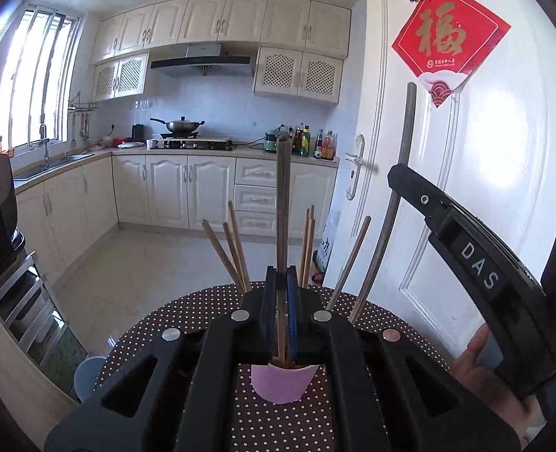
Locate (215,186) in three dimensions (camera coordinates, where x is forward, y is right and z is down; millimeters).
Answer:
(1727, -505, -311)

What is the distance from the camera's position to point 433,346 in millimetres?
374

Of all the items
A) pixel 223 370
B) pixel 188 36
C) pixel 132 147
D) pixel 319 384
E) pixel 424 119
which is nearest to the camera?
pixel 223 370

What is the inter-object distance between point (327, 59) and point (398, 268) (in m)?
1.854

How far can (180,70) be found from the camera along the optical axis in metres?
1.464

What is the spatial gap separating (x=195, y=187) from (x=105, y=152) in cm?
94.1

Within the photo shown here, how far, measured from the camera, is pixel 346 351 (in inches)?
2.40

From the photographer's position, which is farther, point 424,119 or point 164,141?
point 164,141

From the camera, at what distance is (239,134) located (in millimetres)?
2019

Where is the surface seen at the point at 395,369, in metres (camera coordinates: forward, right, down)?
(0.054, 0.037, 0.047)

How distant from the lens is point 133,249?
156.6cm

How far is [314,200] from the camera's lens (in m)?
1.822

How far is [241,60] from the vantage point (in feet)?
4.488

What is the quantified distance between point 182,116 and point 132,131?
1.951ft

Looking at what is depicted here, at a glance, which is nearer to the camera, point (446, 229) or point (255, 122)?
point (446, 229)

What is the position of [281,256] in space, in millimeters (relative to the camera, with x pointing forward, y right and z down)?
(128, 2, 17)

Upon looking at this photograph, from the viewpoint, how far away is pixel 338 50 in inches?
55.62

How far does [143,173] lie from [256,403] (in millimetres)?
1931

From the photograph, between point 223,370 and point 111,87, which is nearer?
point 223,370

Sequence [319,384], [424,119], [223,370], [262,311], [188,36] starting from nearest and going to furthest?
[223,370]
[262,311]
[319,384]
[424,119]
[188,36]

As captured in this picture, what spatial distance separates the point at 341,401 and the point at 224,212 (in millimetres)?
1854

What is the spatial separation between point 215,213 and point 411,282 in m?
1.615

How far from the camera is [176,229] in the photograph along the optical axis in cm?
187.5
